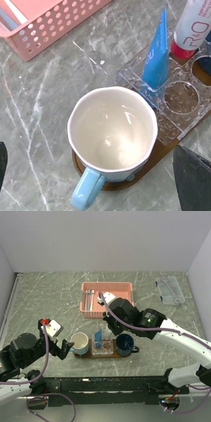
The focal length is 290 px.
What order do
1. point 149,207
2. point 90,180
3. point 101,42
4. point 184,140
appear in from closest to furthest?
point 90,180, point 149,207, point 184,140, point 101,42

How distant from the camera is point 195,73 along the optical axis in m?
0.339

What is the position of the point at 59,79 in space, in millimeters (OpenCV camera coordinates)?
(-70, -39, 445)

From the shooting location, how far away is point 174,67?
0.325 meters

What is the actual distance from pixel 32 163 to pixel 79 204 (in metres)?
0.160

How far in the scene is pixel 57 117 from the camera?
0.422 meters

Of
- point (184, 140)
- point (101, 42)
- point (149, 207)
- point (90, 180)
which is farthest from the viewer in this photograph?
point (101, 42)

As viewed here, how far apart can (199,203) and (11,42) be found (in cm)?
35.6

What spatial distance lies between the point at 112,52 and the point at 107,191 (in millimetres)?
212

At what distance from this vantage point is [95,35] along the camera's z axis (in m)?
0.474

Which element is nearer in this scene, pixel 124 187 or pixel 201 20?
pixel 201 20

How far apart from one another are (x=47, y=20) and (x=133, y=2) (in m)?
0.161

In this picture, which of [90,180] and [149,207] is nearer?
[90,180]

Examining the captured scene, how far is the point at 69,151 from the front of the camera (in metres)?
0.402

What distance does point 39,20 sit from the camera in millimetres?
401

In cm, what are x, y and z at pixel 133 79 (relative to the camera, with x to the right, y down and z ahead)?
(3.1, -2.8, 32.5)

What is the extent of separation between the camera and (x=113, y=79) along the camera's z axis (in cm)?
44.2

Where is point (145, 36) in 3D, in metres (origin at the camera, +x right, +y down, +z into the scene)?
(0.064, -0.110, 0.470)

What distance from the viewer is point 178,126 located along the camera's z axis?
303mm

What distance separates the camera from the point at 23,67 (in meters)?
0.456

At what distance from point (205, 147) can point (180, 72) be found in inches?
5.16

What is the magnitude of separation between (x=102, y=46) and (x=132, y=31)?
0.055 m

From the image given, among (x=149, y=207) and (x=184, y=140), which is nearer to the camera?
(x=149, y=207)
